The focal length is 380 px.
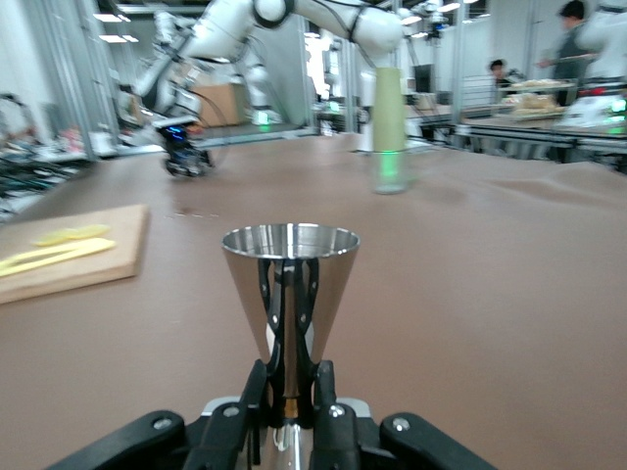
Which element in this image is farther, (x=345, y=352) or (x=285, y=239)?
(x=345, y=352)

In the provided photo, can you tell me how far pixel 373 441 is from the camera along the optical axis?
0.11 meters

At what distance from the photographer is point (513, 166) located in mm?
897

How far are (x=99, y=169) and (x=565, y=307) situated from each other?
1554mm

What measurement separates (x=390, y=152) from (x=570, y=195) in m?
0.32

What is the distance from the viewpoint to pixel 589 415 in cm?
23.1

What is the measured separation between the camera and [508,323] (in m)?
0.33

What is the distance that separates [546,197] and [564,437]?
536 mm

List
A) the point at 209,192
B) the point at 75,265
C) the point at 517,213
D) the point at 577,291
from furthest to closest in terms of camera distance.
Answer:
the point at 209,192, the point at 517,213, the point at 75,265, the point at 577,291

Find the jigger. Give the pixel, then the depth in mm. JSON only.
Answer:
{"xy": [291, 284], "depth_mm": 112}

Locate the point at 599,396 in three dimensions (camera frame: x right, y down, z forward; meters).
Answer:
(0.183, 0.102, 0.244)

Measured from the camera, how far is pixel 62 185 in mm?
1169

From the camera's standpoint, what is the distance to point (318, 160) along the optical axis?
3.968ft

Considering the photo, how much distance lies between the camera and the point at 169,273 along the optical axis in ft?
1.56

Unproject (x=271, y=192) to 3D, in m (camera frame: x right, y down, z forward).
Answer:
(-0.100, -0.105, 0.849)

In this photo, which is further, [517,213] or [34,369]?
[517,213]

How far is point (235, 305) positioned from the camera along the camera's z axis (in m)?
0.39

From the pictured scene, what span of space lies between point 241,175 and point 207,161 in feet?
0.57
